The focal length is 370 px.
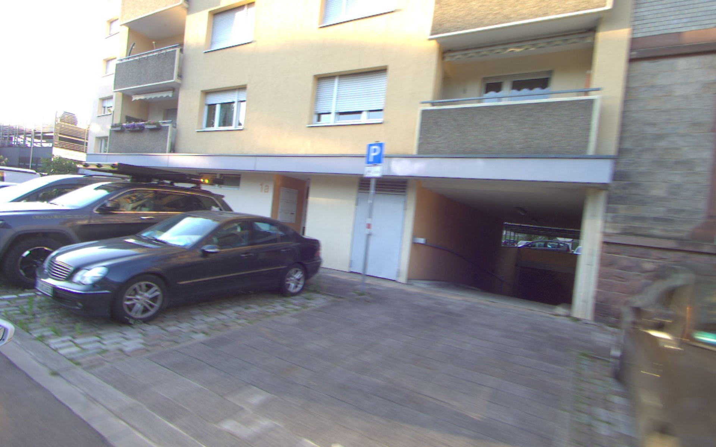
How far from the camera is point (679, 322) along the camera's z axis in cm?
249

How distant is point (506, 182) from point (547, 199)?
1534 millimetres

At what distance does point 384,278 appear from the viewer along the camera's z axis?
30.6ft

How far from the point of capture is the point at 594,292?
277 inches

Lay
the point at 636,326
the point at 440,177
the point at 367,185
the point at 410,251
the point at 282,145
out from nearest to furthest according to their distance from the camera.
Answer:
1. the point at 636,326
2. the point at 440,177
3. the point at 410,251
4. the point at 367,185
5. the point at 282,145

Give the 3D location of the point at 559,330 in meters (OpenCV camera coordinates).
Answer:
(3.30, 1.55, 6.07)

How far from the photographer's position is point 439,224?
10.6m

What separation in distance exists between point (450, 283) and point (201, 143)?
9735 mm

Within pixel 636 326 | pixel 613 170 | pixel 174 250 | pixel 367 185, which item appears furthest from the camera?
pixel 367 185

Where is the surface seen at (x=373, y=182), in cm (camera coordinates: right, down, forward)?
(37, -128, 963)

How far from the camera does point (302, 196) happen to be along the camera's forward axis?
12.6 meters

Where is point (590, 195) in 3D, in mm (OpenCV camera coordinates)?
(4466, -701, 7103)

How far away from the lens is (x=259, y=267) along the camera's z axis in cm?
605

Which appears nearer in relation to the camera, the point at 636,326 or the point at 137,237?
the point at 636,326

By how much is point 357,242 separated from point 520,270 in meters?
18.1

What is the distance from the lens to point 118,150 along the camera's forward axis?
15.4 metres

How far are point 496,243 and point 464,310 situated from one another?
39.3 feet

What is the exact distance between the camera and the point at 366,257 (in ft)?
31.6

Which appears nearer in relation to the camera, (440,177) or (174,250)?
(174,250)

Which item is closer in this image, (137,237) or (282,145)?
(137,237)

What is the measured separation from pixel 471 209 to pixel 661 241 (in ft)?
23.6

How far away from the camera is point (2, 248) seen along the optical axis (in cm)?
524

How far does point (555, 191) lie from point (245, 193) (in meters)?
9.01
